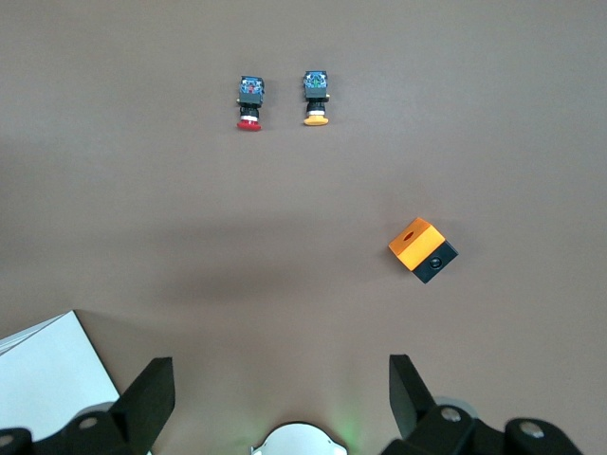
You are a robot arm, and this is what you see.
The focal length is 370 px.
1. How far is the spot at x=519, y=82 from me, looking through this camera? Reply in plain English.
Looking through the camera, the spot at x=519, y=82 is about 58.1 cm away.
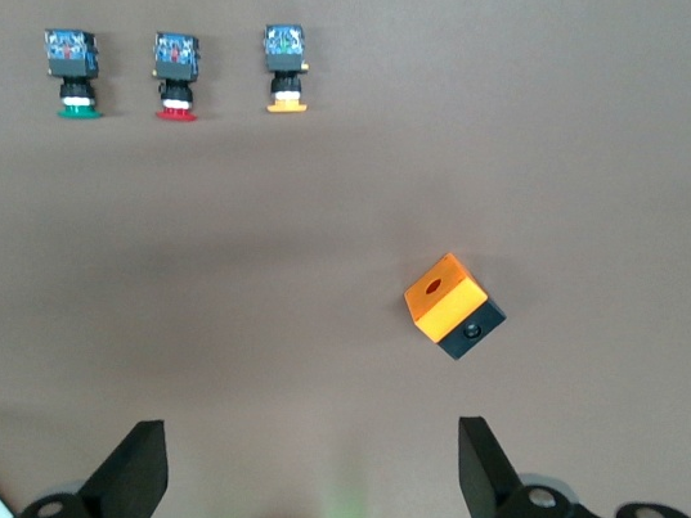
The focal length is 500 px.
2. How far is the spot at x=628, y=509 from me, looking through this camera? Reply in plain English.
Looking through the camera, the spot at x=628, y=509 is about 10.0 cm away.
